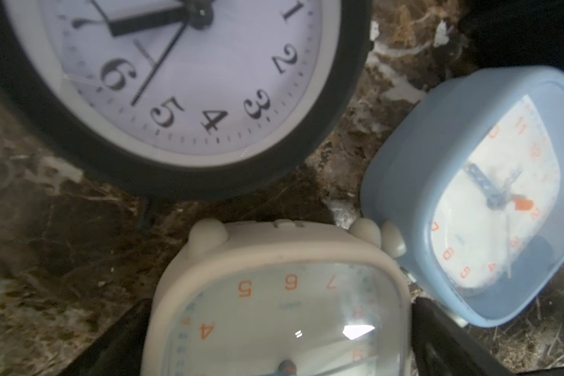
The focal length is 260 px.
Shift the hand to face the black round clock at pixel column 176, row 55: how much over and up or down (mm)? A rough figure will do. Answer: left 26 and up 82
remaining TCP advance to the light blue square clock at pixel column 481, row 194 (mm)? A rough figure will do. Answer: 32
Tell me if the light blue square clock at pixel column 481, row 194 is further right than the fingers. Answer yes or no. Answer: Yes
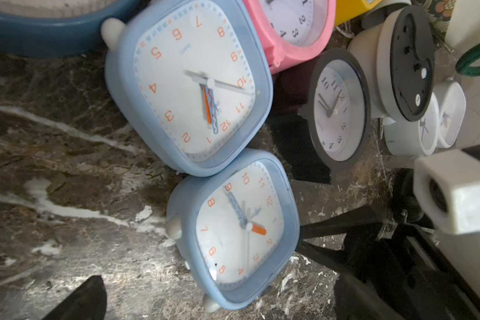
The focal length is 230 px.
remaining TCP advance to the blue round clock at pixel column 232, row 215 (mm)? A rough figure will do. Answer: 65
